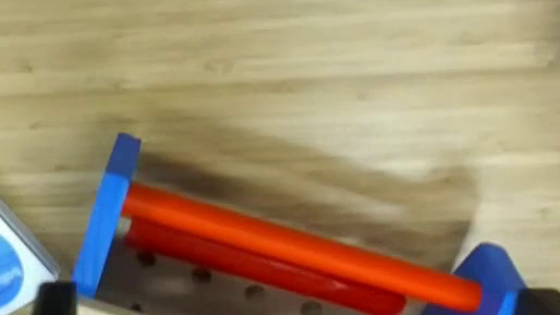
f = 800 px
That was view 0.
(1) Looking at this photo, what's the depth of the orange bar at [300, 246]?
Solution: Roughly 0.466 m
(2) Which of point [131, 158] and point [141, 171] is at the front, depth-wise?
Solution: Point [131, 158]
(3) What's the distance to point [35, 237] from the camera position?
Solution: Roughly 0.529 m
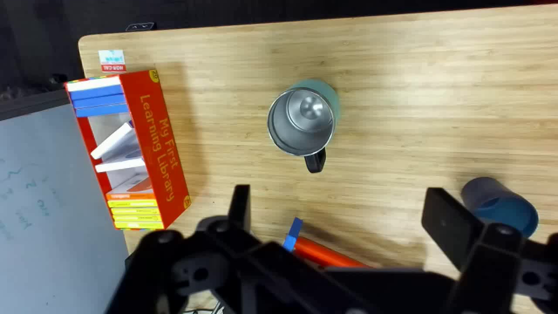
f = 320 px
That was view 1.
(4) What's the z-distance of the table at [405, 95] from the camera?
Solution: Roughly 0.471 m
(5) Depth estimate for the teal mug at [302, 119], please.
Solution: Roughly 0.506 m
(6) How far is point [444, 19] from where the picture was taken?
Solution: Roughly 0.429 m
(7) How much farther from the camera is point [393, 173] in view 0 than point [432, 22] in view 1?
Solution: 0.087 m
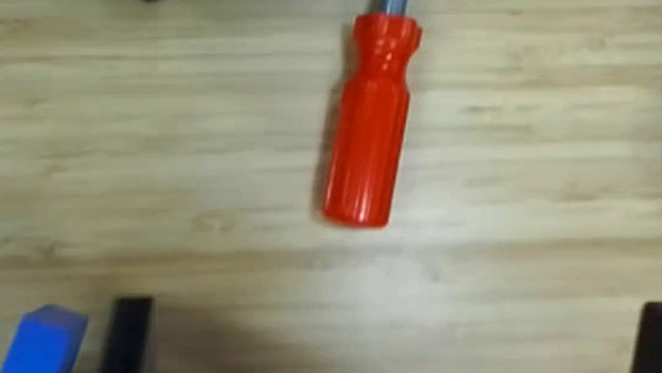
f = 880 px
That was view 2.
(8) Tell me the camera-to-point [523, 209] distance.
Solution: Roughly 0.351 m
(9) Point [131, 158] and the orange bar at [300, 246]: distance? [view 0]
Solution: Roughly 0.110 m
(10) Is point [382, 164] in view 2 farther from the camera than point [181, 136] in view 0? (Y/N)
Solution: N
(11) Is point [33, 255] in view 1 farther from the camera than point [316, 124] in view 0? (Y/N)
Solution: Y
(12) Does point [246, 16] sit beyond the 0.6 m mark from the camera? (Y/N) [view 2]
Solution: N
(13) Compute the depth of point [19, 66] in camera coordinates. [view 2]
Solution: Roughly 0.319 m
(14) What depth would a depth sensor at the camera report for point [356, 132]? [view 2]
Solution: Roughly 0.326 m
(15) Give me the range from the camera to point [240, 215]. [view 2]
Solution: Roughly 0.330 m
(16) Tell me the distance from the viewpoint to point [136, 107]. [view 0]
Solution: Roughly 0.495 m
